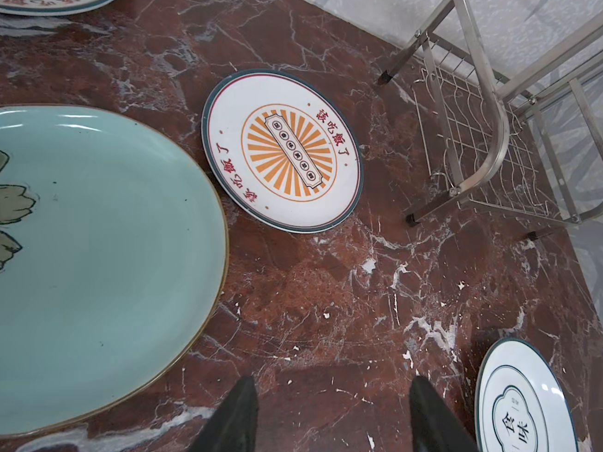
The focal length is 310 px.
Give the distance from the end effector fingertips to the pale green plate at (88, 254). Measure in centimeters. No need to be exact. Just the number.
21
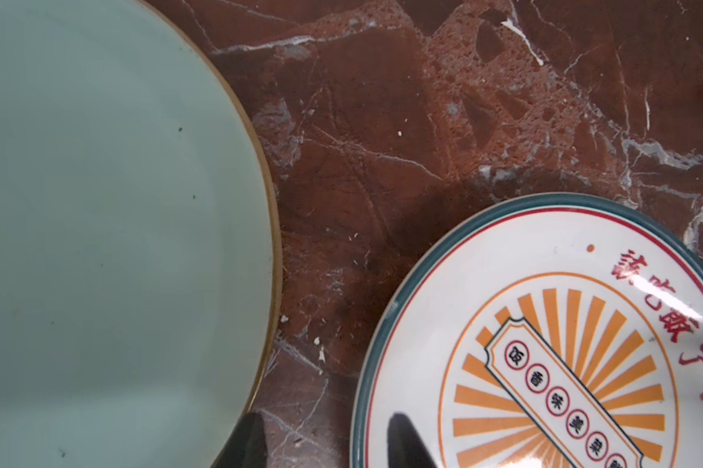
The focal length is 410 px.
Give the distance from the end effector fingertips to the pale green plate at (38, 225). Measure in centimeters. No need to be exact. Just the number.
12
